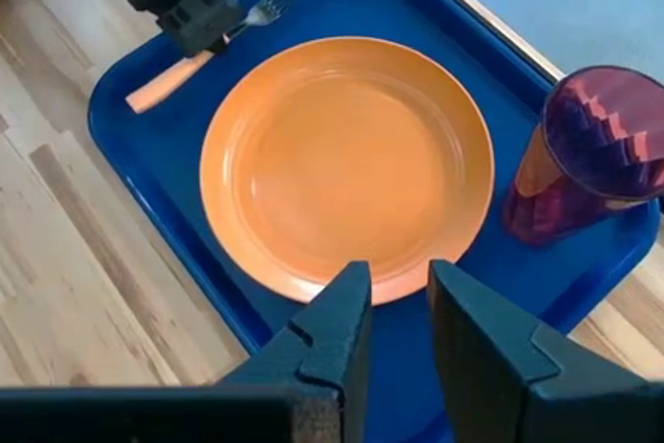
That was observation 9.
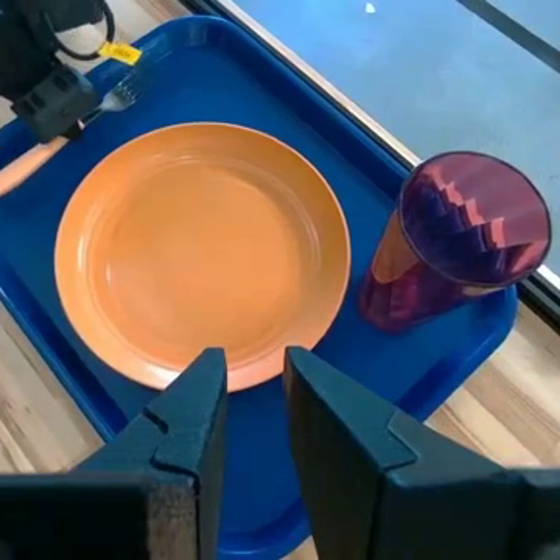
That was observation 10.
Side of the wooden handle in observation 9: left.
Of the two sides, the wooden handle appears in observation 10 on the left.
